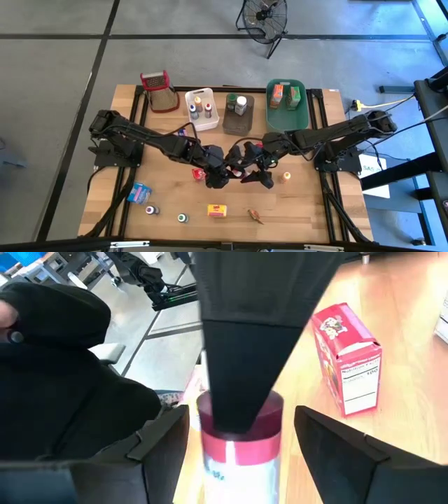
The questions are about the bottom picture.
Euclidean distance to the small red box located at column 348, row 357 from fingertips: 147 mm
